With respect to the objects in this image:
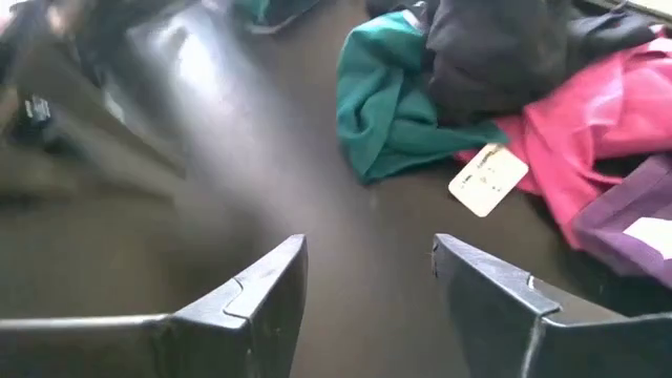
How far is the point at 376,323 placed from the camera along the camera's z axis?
215 mm

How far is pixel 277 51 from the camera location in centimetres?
37.0

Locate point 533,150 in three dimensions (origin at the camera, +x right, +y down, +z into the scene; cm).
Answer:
(13.6, -2.8, 24.2)

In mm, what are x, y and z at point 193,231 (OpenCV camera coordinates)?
(-117, 33, 267)

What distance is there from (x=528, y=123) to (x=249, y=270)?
0.807 ft

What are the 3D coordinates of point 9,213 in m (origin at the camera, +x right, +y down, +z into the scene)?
(-0.297, 0.021, 0.300)

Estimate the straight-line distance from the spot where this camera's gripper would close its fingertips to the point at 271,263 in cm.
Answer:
3.9

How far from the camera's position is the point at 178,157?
12.19 inches

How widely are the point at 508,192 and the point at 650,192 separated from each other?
3.26 inches

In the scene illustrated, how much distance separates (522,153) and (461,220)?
0.224ft

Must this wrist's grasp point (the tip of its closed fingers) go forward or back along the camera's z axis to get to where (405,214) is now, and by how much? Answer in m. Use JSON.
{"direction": "forward", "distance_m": 0.142}

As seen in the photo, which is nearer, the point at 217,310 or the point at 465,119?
the point at 217,310

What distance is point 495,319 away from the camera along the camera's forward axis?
0.234ft

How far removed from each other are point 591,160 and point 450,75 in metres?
0.113

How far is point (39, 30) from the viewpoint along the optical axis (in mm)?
146

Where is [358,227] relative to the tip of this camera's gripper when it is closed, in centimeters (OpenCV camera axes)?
(0.1, 0.9, 14.2)

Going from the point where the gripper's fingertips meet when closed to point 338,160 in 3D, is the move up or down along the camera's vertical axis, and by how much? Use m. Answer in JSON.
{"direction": "up", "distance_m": 0.042}

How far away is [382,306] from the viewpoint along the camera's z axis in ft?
0.721

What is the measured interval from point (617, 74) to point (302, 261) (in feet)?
0.869

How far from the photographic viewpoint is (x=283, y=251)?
9.1 cm

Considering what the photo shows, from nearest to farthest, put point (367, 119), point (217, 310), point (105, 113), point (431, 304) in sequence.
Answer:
point (217, 310) < point (105, 113) < point (431, 304) < point (367, 119)

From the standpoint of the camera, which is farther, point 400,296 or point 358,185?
point 358,185

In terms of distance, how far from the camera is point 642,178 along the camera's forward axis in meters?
0.223

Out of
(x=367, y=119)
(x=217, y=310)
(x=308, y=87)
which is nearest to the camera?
(x=217, y=310)

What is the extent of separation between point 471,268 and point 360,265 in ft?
0.524

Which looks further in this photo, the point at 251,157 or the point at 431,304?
the point at 251,157

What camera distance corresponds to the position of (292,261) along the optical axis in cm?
8.4
